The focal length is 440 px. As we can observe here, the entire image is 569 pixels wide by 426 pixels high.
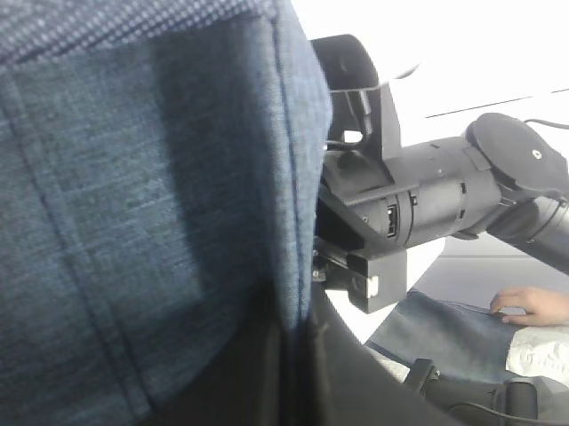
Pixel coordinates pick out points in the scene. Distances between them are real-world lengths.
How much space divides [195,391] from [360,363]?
0.03m

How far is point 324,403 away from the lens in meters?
0.07

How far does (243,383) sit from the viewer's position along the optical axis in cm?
7.3

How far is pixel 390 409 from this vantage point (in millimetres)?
65

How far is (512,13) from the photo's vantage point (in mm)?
767

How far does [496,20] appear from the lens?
2.569 ft

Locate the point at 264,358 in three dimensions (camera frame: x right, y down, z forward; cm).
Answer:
(-0.4, 3.0, 8.1)

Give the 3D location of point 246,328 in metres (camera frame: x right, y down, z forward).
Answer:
(-0.008, 0.028, 0.093)

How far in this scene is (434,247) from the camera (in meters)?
0.76

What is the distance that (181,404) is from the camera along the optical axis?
0.219 feet

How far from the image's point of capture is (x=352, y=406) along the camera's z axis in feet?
0.21

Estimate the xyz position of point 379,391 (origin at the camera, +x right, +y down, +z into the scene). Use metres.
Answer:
(0.015, 0.031, 0.070)

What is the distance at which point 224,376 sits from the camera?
0.07m
